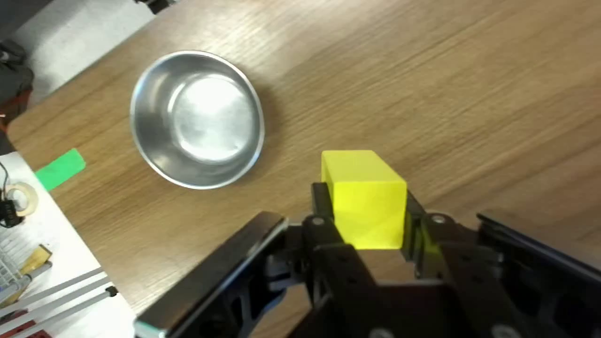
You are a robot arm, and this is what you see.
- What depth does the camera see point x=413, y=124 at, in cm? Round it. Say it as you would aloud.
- thirty-three centimetres
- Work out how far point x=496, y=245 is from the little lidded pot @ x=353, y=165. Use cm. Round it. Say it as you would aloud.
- no little lidded pot in view
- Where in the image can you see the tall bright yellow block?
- x=369, y=216
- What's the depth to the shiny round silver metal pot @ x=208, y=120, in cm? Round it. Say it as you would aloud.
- thirty-four centimetres
